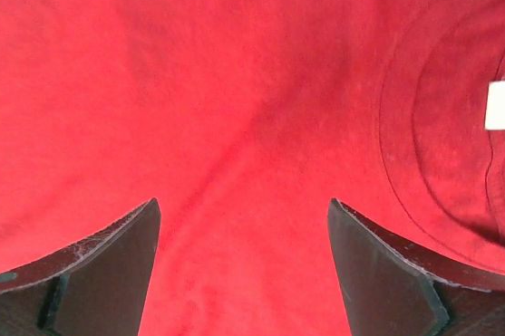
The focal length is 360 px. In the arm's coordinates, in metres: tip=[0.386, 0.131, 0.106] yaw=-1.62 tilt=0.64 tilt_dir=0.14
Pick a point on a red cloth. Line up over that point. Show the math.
Red cloth: at (205, 78)
Spot straight below the gripper: (261, 160)
Gap right in the image ≈ -0.036 m
Gap up in the image ≈ 0.053 m
Image right, in the arm's axes = (cos(yaw), sin(yaw)) = (cos(-1.62), sin(-1.62)) = (-0.049, -0.999)
Image up, in the arm's axes = (-sin(yaw), cos(yaw)) = (0.999, -0.049)
Move = gap right × image right + gap up × image up = -0.036 × (-0.049, -0.999) + 0.053 × (0.999, -0.049) = (0.055, 0.033) m
New position = tip + move = (0.386, 0.131) + (0.055, 0.033) = (0.441, 0.164) m
Distance to move = √(0.055² + 0.033²) = 0.064 m
Lined up to begin with (within 0.02 m)? 0.064 ≥ 0.02, so no
